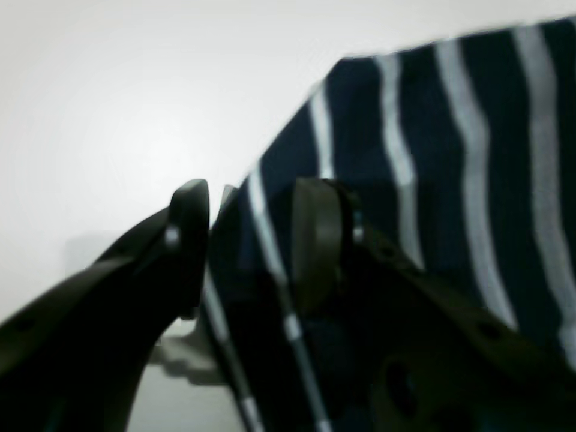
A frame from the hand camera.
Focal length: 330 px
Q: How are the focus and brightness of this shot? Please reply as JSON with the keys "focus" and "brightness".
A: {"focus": "soft and blurry", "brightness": "pale background with very dark foreground"}
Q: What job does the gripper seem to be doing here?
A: It seems to be grasping or handling a piece of striped cloth.
Q: I want to know how far the point at (473, 180) is from the camera. Use m. Return JSON.
A: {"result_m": 0.158}
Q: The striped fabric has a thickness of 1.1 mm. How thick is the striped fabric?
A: 1.1 mm
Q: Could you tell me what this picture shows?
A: A close-up of dark gripper fingers at a piece of dark navy fabric with pale stripes, lying on a plain whitish surface.
